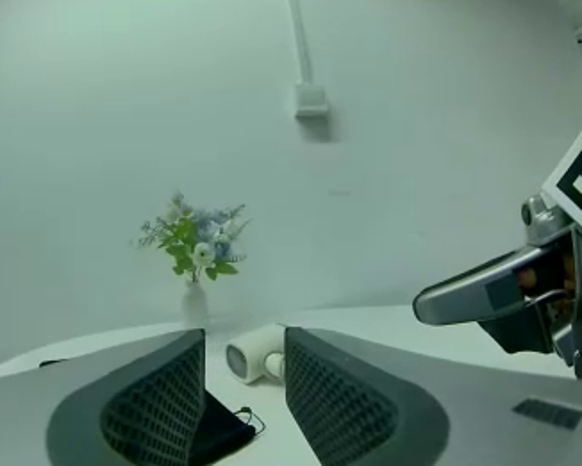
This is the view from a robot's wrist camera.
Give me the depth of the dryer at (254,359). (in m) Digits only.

0.413

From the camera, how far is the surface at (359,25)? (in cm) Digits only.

79.4

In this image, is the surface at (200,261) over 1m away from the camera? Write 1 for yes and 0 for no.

0

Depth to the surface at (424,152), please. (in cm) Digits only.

83.8

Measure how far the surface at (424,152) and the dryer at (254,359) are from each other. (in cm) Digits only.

80.0

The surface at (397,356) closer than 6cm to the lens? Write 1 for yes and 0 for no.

0

